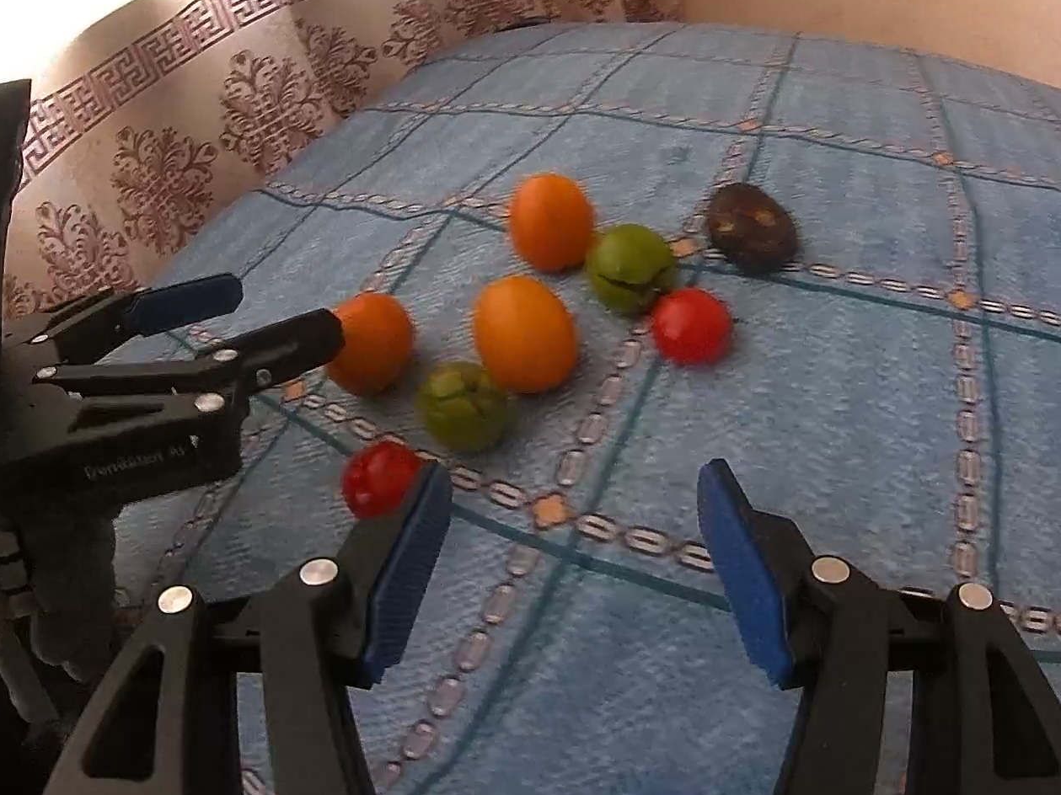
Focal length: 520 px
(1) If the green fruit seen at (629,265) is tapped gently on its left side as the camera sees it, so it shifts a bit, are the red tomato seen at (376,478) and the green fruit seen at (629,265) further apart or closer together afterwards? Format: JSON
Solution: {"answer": "further apart"}
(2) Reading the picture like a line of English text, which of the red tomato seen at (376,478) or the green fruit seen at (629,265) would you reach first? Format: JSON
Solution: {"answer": "the red tomato"}
